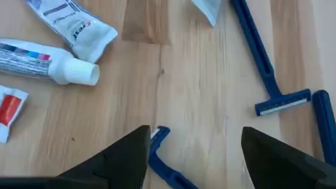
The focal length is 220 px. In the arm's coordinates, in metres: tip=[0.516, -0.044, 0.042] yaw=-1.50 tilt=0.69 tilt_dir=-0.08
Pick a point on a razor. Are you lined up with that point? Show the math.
Razor: at (176, 172)
Where the gripper would land if it went straight down: (182, 145)
Gap right in the image ~ -0.004 m
Gap up in the image ~ -0.020 m
Image right, in the arm's axes = (cos(yaw), sin(yaw)) = (cos(-1.50), sin(-1.50)) = (0.071, -0.997)
Image up, in the arm's axes = (-sin(yaw), cos(yaw)) = (0.997, 0.071)
Move = gap right * image right + gap up * image up = -0.004 * (0.071, -0.997) + (-0.020) * (0.997, 0.071) = (-0.020, 0.003) m
Goal = tip + move = (0.516, -0.044) + (-0.020, 0.003) = (0.496, -0.041) m
Length of the move = sqrt((-0.020)**2 + 0.003**2) = 0.02022 m
Lined up (within 0.02 m)? 0.02022 >= 0.02, so no
